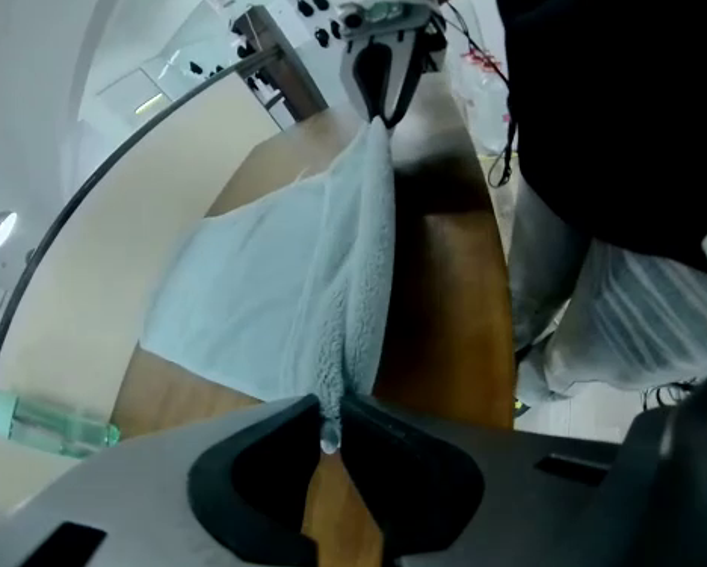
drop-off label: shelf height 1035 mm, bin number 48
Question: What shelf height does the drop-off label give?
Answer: 1035 mm

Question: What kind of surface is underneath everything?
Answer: It looks like a brown wooden tabletop.

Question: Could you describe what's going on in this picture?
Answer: Two robot grippers are holding a pale, fluffy cloth by its edge, one near the camera and one at the far end. The cloth lies over a wooden surface, with a greenish clear bottle off to the left. Someone in dark clothing is on the right, and the room behind is bright and white.

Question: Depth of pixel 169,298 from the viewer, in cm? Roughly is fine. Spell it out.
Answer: Thirty-five centimetres.

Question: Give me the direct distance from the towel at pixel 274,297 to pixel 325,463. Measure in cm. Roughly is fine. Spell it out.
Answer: Seventeen centimetres.

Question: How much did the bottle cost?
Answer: The photo can't show that.

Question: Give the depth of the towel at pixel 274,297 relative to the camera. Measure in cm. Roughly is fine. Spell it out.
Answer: Twenty-four centimetres.

